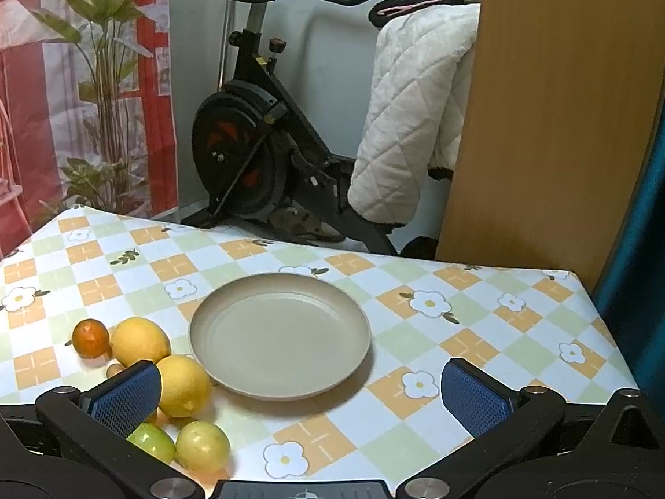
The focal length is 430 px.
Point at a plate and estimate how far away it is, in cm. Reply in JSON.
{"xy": [274, 336], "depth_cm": 48.0}
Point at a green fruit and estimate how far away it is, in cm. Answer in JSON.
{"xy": [164, 446], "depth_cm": 32.1}
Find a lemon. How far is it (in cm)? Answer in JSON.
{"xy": [139, 338], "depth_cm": 40.5}
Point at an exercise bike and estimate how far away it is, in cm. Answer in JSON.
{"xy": [257, 153], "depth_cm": 140.0}
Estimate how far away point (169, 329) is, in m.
0.487
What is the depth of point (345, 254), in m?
0.641
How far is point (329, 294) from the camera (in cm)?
52.2
